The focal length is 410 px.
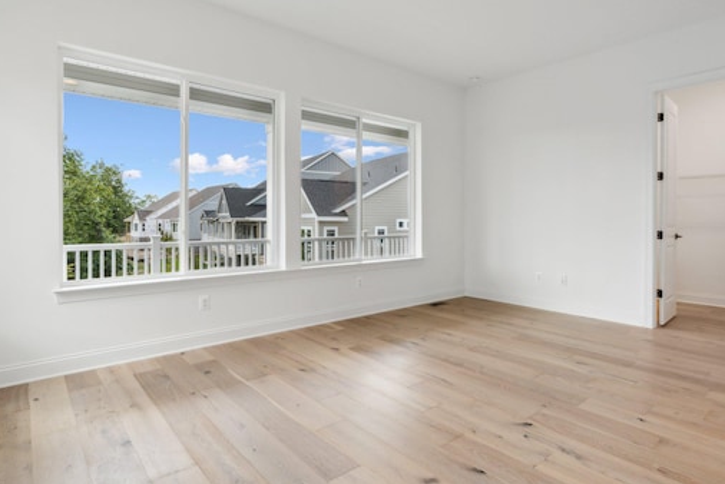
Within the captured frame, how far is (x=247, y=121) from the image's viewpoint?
394cm

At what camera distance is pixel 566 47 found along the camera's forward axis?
420cm

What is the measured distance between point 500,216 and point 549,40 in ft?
7.15

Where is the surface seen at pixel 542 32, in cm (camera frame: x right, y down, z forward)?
(177, -206, 385)

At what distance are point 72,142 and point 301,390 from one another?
2459 mm

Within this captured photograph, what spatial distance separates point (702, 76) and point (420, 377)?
375cm

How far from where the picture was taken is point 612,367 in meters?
3.02

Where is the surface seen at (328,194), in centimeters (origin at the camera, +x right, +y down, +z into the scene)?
(-36, -54, 455)

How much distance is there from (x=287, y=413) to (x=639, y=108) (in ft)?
14.2

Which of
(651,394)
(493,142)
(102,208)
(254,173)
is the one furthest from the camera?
(493,142)

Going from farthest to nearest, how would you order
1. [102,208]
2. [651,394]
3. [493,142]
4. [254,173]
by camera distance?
[493,142], [254,173], [102,208], [651,394]

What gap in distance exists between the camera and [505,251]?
532 cm

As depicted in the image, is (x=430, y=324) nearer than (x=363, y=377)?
No

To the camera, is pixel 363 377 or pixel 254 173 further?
pixel 254 173

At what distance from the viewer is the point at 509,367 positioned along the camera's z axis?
10.1 ft

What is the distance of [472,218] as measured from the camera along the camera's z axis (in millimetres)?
5715

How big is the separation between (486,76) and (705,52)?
2273mm

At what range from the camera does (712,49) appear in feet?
11.5

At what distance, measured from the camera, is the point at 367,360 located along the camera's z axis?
3275mm

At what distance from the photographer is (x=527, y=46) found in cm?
420

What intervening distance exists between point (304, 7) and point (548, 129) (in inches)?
122

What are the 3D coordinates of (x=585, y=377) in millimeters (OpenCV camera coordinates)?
(1561, 942, 2841)

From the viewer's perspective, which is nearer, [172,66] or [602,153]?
[172,66]
